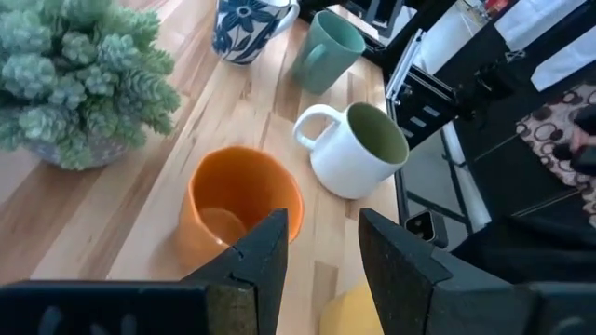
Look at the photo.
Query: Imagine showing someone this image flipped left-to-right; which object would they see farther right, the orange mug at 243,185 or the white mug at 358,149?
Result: the orange mug
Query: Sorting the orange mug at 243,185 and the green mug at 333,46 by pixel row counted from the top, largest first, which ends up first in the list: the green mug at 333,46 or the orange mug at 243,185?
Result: the orange mug
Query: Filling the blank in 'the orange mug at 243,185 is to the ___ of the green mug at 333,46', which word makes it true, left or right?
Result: left
